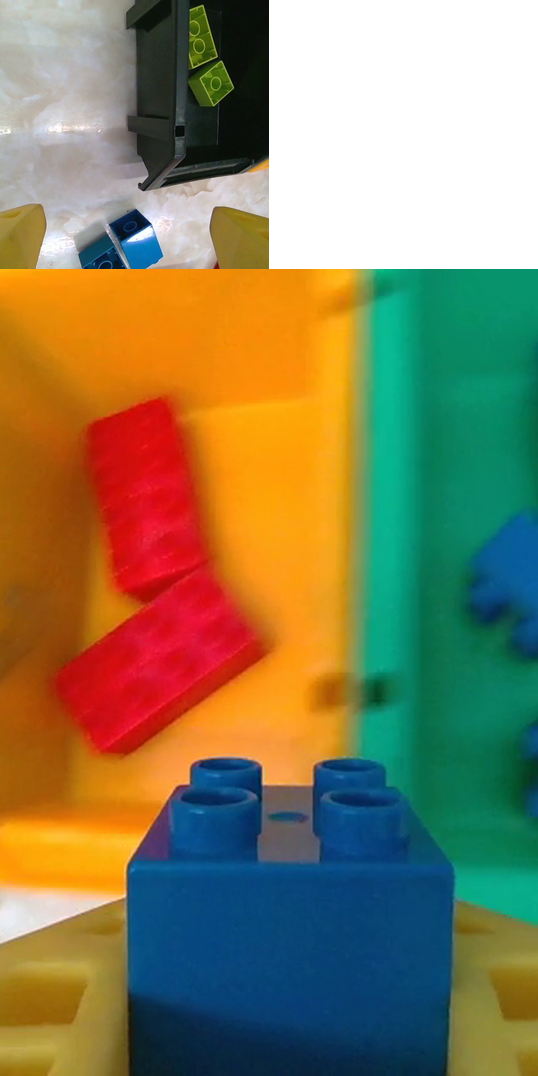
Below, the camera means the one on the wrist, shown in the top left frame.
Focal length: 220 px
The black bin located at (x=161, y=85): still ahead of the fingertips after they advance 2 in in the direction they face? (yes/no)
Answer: Yes
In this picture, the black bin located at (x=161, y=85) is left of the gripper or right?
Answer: Right!
